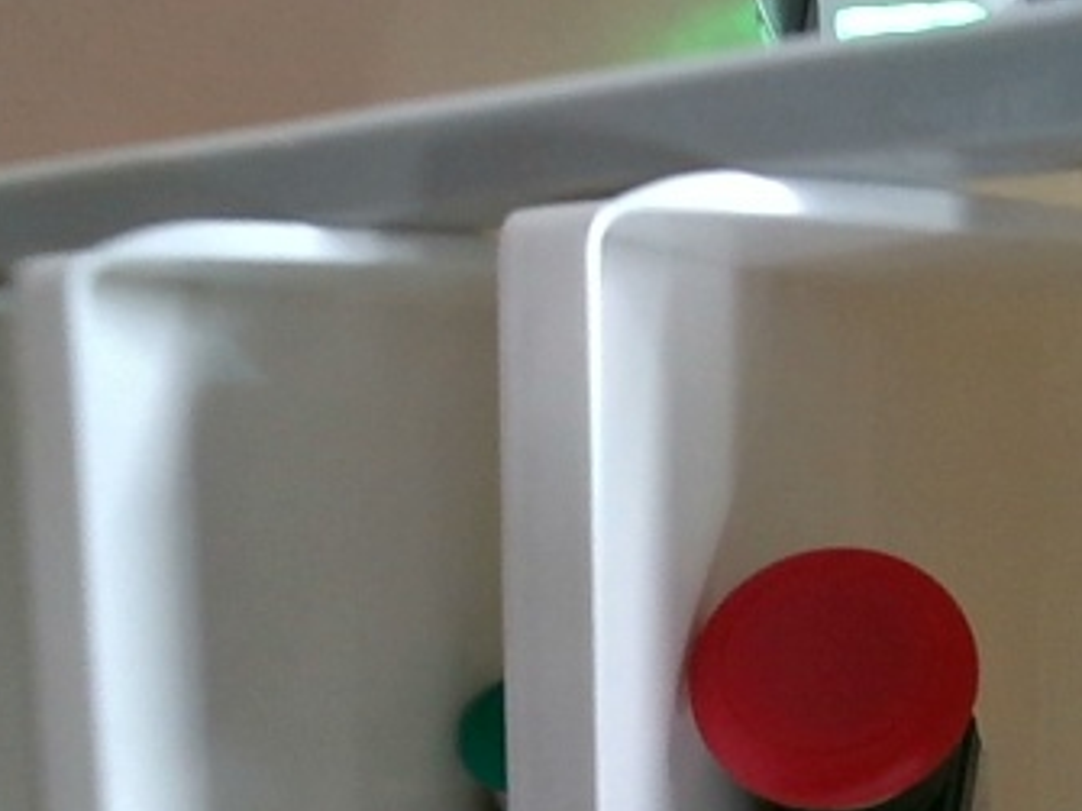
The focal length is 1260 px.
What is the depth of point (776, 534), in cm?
19.7
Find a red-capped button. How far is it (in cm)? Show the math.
Position in the image: (834, 670)
Edge pixels: (689, 680), (977, 680)
Size in the image = 977 - 689 = 288 px
Actual size ≈ 3.9 cm
Distance from the camera = focal length · actual size / size in the image = 1260 · 3.9 / 288 = 17.1 cm
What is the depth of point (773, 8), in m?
0.622
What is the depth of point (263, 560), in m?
0.186
